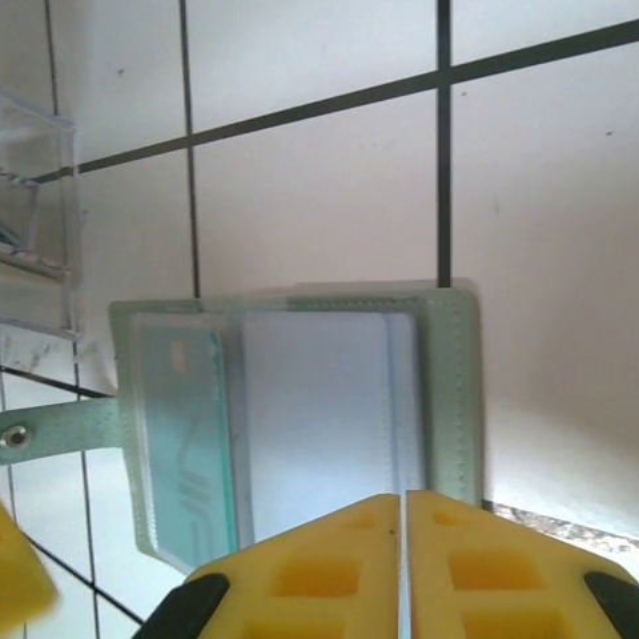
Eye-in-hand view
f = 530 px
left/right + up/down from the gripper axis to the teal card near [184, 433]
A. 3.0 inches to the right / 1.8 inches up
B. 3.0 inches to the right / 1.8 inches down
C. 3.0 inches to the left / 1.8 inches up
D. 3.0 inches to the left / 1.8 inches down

D

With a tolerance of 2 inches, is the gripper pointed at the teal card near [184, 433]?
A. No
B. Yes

A

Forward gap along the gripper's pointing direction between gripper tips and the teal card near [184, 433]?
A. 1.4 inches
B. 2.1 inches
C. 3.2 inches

C

